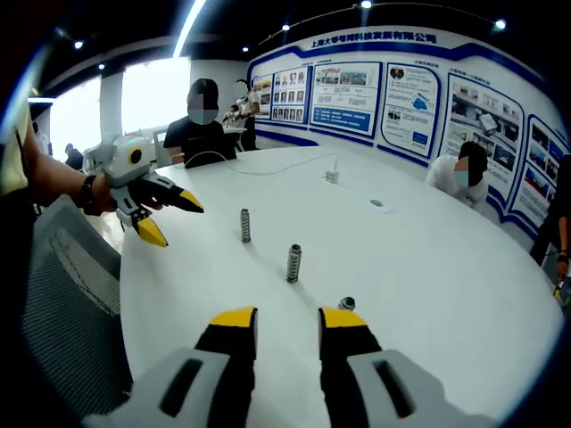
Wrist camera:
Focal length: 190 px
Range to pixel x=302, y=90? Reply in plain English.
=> Pixel x=302, y=90 is at a depth of 2.6 m.
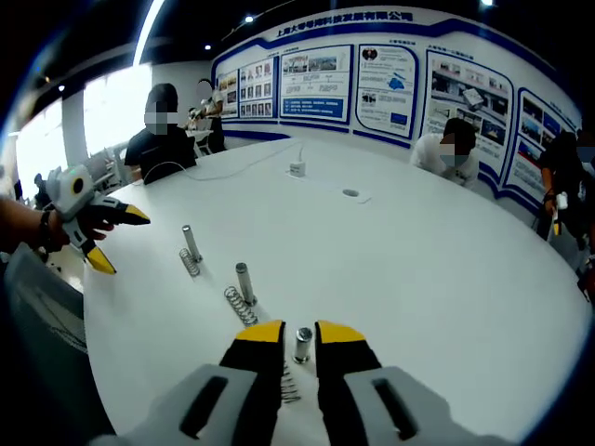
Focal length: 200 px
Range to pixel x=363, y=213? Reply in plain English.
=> Pixel x=363, y=213 is at a depth of 0.4 m.
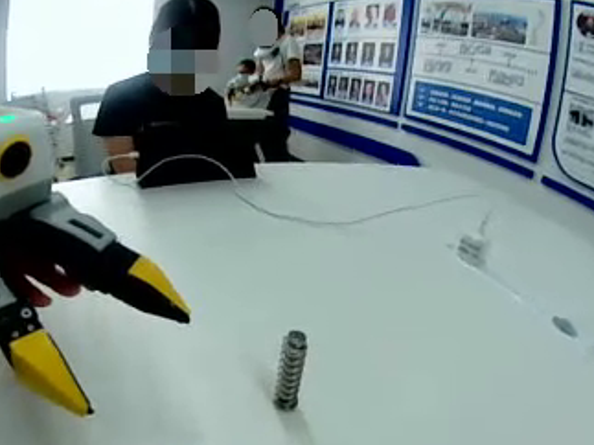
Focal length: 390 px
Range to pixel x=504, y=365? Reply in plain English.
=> Pixel x=504, y=365 is at a depth of 0.3 m.
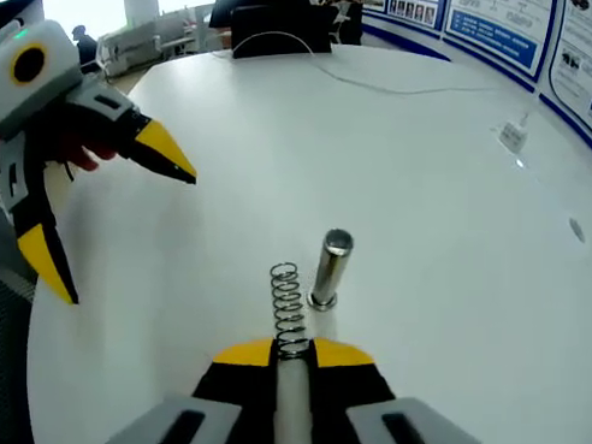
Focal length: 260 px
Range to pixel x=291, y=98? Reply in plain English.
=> Pixel x=291, y=98 is at a depth of 0.3 m.
